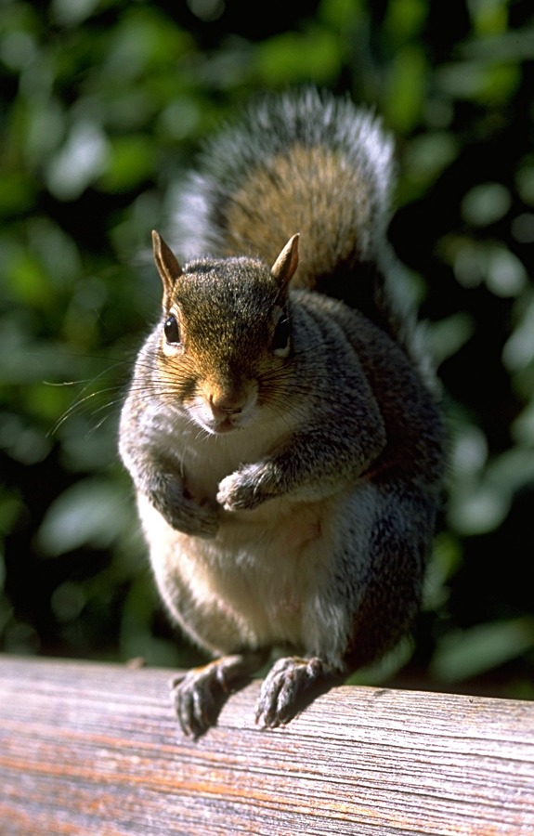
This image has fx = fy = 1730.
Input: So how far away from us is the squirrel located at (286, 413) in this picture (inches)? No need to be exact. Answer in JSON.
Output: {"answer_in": 22}
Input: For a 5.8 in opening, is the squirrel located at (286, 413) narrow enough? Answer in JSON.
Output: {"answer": true}
